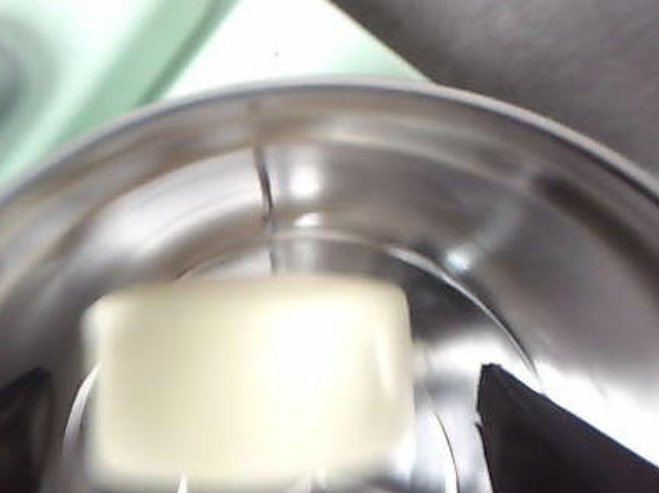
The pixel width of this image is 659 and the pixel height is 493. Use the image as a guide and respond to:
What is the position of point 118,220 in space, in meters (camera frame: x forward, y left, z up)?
(0.124, 0.035, 0.004)

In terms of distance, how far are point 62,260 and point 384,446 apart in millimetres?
62

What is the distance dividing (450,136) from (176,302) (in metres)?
0.051

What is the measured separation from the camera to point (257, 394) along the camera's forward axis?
12.4cm

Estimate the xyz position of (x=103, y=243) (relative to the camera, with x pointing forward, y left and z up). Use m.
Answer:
(0.127, 0.039, 0.000)

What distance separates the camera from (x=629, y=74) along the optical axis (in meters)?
0.257

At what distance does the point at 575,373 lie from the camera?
14.5 centimetres

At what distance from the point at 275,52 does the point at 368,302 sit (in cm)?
7.8

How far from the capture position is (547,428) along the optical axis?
10.1 cm

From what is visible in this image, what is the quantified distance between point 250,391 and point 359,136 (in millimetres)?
45

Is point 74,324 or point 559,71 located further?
point 559,71

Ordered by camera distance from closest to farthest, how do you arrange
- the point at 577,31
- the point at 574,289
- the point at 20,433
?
the point at 20,433 → the point at 574,289 → the point at 577,31

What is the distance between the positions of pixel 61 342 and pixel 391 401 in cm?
6.1

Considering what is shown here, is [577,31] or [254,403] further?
[577,31]

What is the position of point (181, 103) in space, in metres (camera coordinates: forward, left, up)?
(0.105, 0.021, 0.020)

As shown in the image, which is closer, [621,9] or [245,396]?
[245,396]

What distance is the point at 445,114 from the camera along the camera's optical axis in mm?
112

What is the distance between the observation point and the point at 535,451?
104 mm

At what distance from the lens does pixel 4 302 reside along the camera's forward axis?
12.1 centimetres

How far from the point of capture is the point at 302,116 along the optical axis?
0.114 m

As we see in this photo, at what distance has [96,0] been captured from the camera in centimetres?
15.6

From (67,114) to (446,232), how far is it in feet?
0.272

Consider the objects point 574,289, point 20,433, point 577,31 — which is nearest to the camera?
point 20,433
